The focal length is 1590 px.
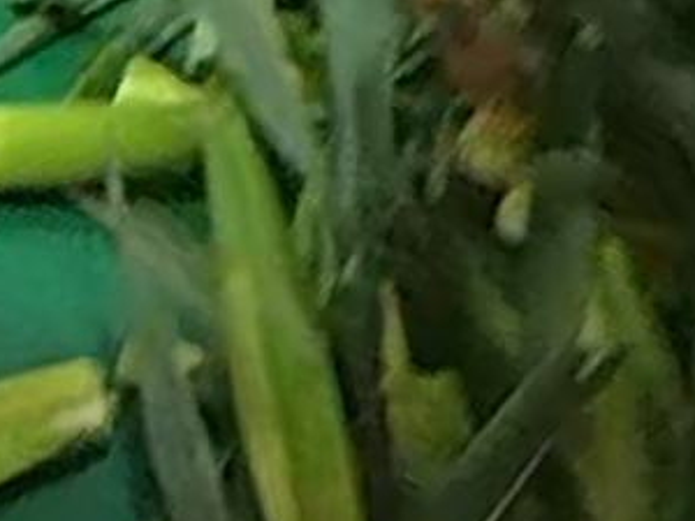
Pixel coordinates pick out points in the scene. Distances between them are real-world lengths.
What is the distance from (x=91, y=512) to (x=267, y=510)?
8.4cm

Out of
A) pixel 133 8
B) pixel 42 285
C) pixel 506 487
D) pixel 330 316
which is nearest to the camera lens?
pixel 506 487

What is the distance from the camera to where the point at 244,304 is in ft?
1.673

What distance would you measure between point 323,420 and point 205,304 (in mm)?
68

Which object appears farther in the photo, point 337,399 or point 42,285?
point 42,285

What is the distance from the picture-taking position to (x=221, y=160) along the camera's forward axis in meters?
0.550

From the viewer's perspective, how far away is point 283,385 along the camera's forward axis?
49.7 centimetres

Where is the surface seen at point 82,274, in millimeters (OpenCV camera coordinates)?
(-97, 5, 576)

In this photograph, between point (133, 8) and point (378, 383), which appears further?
point (133, 8)

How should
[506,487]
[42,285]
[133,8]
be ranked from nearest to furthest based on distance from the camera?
1. [506,487]
2. [42,285]
3. [133,8]

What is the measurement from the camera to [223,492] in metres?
0.493

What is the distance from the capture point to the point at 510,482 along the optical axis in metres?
0.462

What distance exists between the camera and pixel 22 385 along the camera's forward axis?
0.528 meters

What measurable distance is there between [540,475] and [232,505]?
0.097 m

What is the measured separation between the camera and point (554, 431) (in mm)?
464

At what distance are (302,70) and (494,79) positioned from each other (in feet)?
0.229

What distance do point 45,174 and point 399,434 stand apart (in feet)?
0.623

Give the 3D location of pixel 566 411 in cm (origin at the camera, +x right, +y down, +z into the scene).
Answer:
(6.4, 4.4, 46.5)

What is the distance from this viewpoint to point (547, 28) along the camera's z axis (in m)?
0.526

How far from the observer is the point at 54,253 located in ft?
1.904

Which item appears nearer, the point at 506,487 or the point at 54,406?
the point at 506,487

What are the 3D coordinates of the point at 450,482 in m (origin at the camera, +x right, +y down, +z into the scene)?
(0.030, 0.065, 0.469)

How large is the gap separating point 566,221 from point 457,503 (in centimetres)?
9.4
